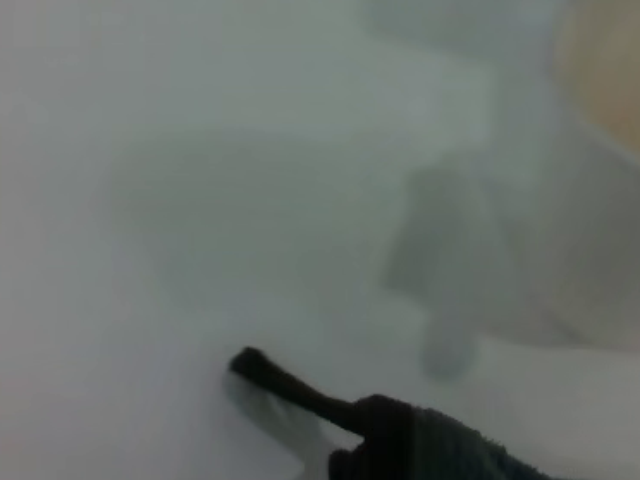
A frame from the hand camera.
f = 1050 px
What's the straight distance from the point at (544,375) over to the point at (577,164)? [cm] Around 6.4 centimeters
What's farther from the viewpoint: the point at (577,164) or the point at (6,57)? The point at (6,57)
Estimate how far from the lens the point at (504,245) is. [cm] Around 29.3 centimeters
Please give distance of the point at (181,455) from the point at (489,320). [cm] Around 8.7 centimeters
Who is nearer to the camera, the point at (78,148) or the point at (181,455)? The point at (181,455)
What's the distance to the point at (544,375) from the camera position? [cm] Around 26.9 centimeters
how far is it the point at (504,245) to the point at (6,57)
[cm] Around 16.7 centimeters
